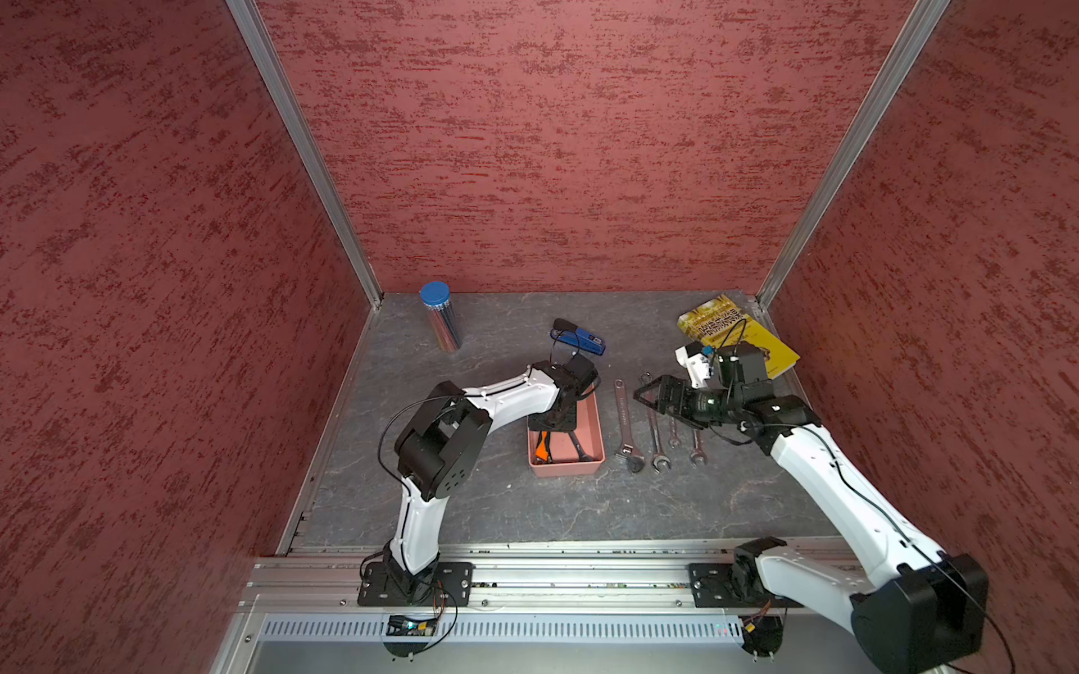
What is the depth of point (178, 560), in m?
0.62
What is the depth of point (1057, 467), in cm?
54.5
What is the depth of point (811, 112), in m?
0.86
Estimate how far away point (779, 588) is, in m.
0.61
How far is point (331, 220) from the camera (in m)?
1.02
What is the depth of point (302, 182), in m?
0.92
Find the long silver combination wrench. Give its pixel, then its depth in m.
(628, 446), 0.927 m
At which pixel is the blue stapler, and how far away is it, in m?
(561, 329), 1.124 m
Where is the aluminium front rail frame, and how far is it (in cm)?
(595, 610), 73.5 cm
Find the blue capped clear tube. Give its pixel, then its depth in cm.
(435, 295), 95.4 cm
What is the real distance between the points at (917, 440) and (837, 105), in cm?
68.7
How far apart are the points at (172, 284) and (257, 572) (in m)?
0.56
